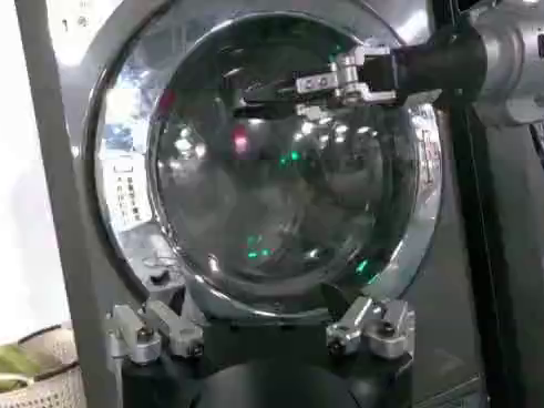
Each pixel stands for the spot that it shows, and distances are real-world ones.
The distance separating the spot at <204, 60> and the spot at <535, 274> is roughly 73.1 cm.
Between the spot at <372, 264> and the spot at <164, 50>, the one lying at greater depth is the spot at <372, 264>.
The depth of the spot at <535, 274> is 74.6 cm.
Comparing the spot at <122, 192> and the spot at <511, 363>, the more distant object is the spot at <511, 363>.
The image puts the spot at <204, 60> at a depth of 53.8 cm.
